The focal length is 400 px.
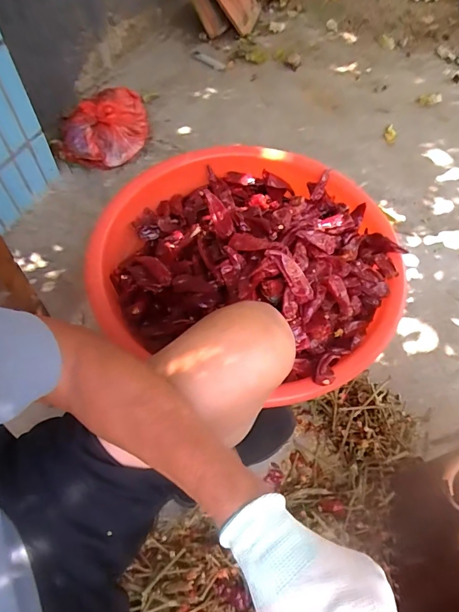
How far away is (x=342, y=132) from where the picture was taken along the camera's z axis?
3.883 ft

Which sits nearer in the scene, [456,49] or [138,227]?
[138,227]

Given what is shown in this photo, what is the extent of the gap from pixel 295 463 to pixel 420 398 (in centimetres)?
30.9

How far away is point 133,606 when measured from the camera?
61.3 cm

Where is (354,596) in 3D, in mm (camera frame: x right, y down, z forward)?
(70, 162, 224)

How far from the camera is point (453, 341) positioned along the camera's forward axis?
917mm

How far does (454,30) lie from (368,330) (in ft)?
4.51

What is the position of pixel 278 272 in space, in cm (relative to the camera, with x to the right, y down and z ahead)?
(7.4, -5.0, 60.1)

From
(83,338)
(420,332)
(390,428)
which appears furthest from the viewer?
(420,332)

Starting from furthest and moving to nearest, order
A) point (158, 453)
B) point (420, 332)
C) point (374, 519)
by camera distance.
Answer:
point (420, 332) → point (374, 519) → point (158, 453)

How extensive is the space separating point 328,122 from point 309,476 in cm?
98.7

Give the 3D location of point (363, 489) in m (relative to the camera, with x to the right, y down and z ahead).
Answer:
(0.240, 0.328, 0.717)

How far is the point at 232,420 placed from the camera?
39.9 cm

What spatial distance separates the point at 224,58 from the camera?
1.30 metres

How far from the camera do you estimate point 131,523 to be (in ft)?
1.32

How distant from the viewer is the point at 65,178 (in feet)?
3.54

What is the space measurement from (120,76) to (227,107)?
14.17 inches

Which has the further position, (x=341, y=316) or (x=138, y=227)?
(x=138, y=227)

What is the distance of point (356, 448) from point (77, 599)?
1.690 ft

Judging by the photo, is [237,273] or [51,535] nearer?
[51,535]

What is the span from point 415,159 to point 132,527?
1.16 metres

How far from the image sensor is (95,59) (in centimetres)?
116.5

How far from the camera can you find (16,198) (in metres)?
1.01
